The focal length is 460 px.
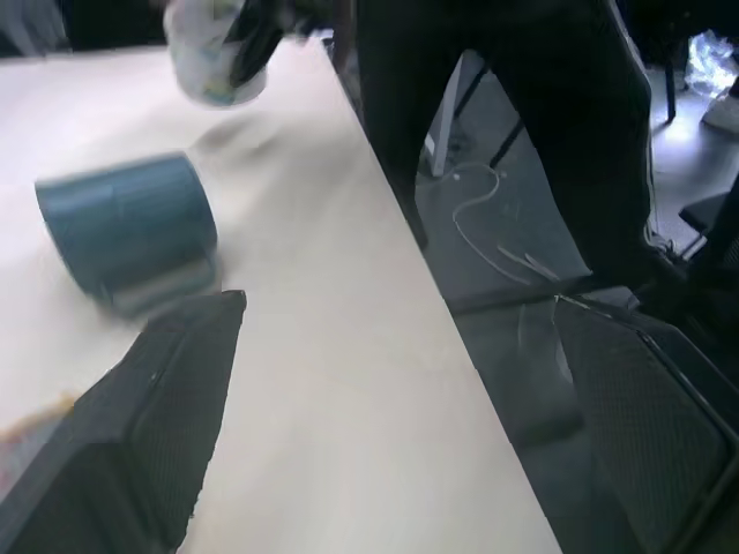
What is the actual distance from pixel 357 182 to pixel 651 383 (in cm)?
35.8

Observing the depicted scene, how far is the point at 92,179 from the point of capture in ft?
0.836

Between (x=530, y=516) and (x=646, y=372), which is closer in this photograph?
(x=646, y=372)

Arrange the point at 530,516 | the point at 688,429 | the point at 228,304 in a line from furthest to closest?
the point at 530,516
the point at 228,304
the point at 688,429

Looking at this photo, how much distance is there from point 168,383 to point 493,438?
20.6 cm

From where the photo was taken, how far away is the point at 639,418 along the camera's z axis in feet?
0.236

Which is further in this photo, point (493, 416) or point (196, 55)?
point (196, 55)

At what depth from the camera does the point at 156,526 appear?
0.063m

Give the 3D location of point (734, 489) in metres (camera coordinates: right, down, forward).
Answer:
(0.047, 0.027, 0.057)

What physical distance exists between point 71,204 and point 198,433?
0.732 ft

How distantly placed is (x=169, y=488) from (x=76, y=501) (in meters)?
0.012

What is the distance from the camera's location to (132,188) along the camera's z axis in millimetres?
258

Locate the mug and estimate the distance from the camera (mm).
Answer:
(127,226), 253 mm

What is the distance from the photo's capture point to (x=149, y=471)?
0.061 metres

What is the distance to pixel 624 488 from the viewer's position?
0.074 m

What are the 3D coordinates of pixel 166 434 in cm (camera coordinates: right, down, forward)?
(-2.9, 2.3, 6.5)

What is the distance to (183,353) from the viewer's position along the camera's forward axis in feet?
0.229

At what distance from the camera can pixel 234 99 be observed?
1.310ft
